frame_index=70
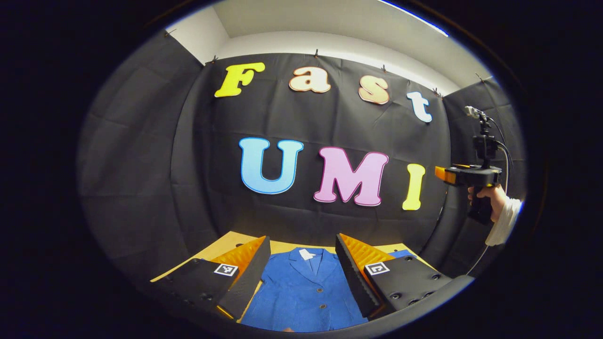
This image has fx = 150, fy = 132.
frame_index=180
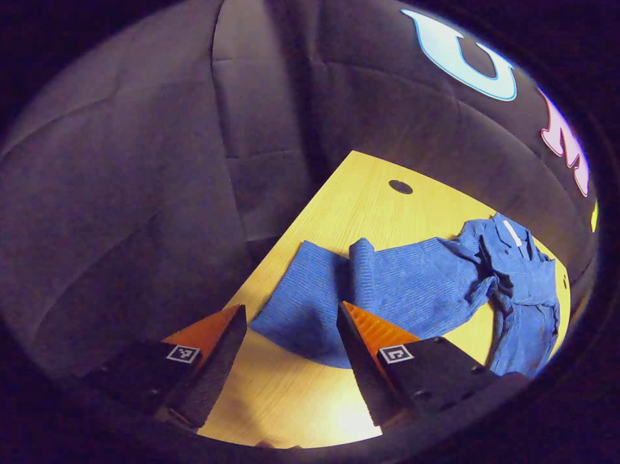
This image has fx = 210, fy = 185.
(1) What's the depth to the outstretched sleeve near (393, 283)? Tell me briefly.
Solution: Estimated at 23.0 cm.
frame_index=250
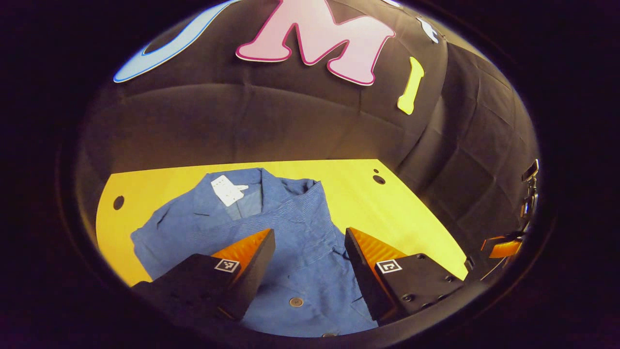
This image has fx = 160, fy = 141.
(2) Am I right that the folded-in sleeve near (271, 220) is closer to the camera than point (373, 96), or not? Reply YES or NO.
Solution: YES
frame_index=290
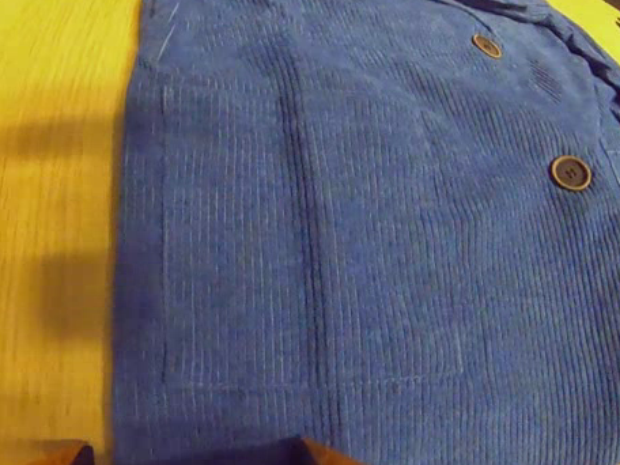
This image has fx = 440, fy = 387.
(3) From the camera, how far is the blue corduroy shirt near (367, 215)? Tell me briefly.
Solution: Approximately 18.0 cm.
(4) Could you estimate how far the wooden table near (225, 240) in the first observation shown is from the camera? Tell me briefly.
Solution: About 70.7 cm from the camera.
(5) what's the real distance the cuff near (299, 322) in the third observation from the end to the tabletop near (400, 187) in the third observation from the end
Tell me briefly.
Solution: Close to 37.1 cm.
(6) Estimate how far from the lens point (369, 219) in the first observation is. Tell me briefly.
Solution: Around 75.4 cm.
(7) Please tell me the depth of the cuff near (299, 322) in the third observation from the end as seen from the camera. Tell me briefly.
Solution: 18.5 cm or so.
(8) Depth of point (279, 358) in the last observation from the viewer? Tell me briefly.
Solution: About 15.0 cm from the camera.
